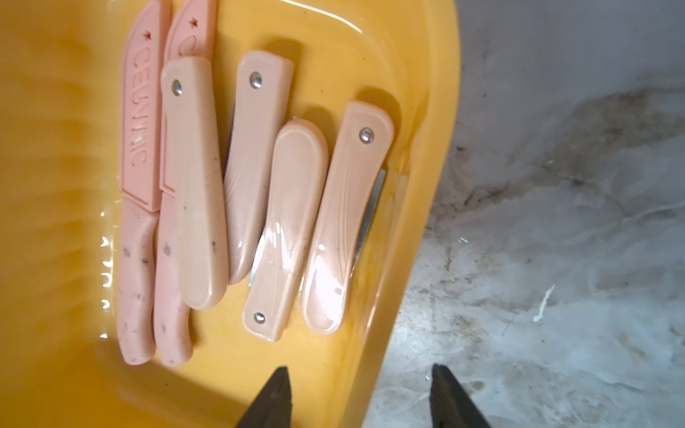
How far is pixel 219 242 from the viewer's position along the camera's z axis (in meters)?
0.136

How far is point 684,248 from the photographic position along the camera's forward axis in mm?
111

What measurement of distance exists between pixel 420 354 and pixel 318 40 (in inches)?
5.53

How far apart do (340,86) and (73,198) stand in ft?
0.445

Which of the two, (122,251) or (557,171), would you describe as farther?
(122,251)

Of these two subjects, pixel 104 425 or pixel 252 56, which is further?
pixel 104 425

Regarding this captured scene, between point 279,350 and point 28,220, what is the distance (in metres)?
0.122

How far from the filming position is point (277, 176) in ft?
0.419

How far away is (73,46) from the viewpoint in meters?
0.132

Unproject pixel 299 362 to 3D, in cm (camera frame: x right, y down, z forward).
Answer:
(-2.2, 7.2, 16.2)

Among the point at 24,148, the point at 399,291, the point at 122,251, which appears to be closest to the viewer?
the point at 399,291

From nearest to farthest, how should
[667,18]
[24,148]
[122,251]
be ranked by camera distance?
1. [667,18]
2. [24,148]
3. [122,251]

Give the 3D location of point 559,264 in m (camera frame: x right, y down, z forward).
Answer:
(0.092, 0.020, 0.123)

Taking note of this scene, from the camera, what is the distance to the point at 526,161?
0.384 ft

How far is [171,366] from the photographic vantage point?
6.55 inches

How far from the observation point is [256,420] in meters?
0.074

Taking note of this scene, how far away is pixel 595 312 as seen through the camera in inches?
4.90

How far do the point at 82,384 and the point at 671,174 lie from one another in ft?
0.938

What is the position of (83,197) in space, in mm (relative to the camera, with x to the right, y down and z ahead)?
(-124, -8, 156)

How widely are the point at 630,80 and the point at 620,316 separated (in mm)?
89

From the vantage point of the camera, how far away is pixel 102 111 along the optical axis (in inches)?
5.82

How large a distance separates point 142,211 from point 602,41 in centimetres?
20.2
